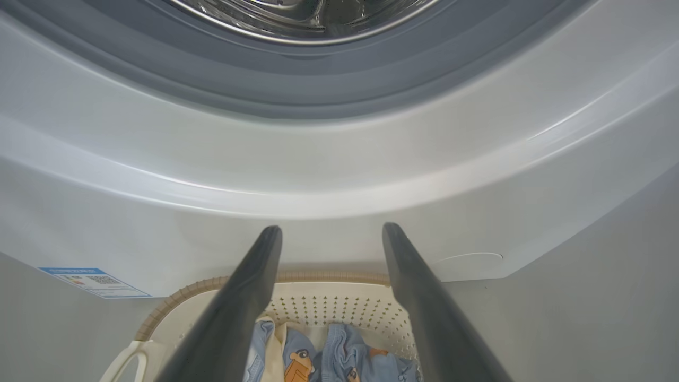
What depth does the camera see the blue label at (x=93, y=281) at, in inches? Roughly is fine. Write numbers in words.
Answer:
Eleven inches.
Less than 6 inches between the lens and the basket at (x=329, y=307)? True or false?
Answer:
False.
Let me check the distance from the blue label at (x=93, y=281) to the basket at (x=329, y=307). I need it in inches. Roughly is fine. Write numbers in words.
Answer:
Ten inches.
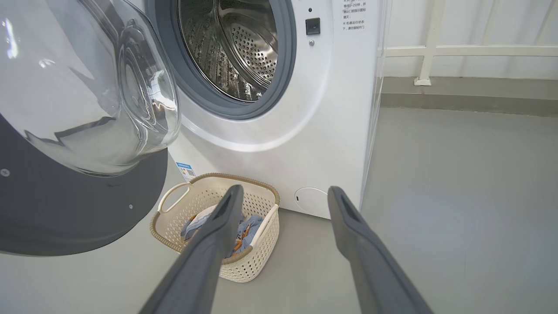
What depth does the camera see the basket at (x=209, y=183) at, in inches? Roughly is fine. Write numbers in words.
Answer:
Twenty-four inches.
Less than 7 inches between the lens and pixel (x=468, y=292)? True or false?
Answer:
False.
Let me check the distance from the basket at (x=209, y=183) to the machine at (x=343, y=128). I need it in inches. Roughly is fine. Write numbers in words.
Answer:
Sixteen inches.
